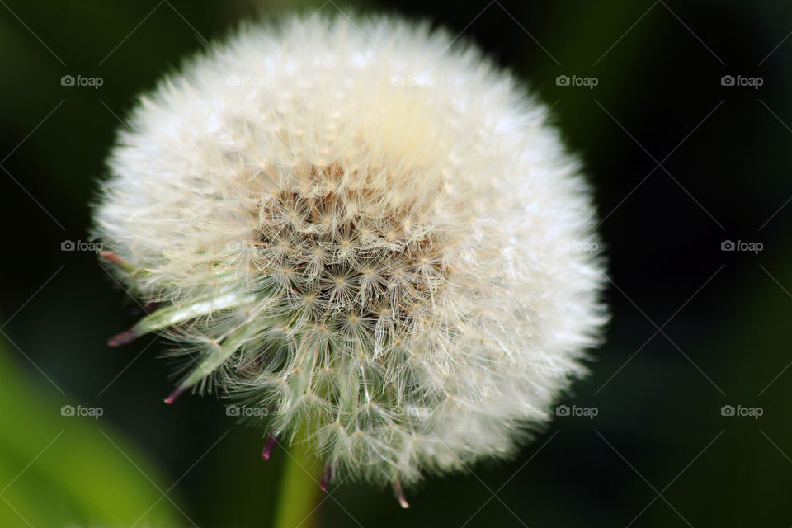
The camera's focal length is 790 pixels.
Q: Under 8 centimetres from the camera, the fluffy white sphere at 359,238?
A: Yes.
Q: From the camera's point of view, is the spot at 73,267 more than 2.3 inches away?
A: Yes.
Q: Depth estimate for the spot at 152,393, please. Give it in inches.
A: 3.5 inches.
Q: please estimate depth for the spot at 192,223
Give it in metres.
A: 0.067 metres.
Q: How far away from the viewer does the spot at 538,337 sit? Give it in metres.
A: 0.073 metres.
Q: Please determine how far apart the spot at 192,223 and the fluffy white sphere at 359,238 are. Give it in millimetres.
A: 14 millimetres.
